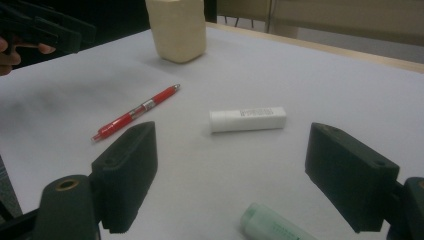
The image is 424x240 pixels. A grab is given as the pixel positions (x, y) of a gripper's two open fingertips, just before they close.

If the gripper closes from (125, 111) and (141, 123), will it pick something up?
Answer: Yes

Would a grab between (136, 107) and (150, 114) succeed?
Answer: Yes

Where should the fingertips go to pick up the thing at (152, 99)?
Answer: [[135, 106], [151, 115]]

